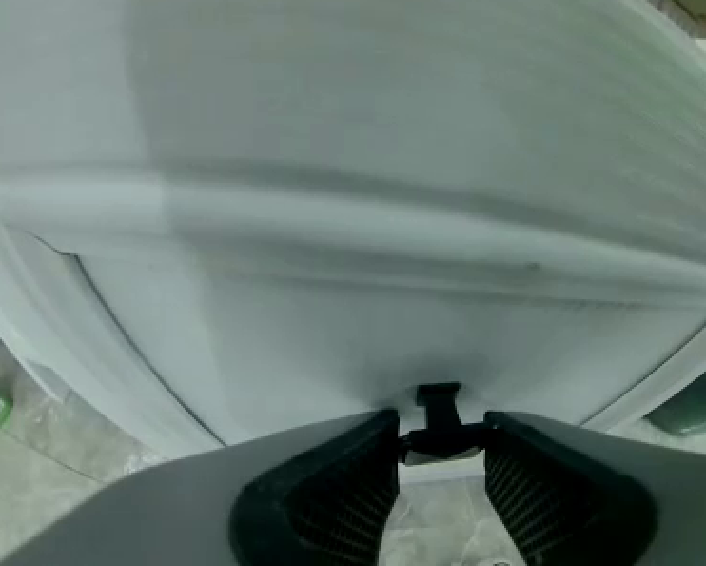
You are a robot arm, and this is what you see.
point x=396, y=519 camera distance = 42.6 centimetres.
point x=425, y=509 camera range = 42.8 centimetres.
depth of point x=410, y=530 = 40.9 centimetres.
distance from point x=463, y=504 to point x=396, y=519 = 12.3 centimetres.
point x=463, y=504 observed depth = 42.3 centimetres.
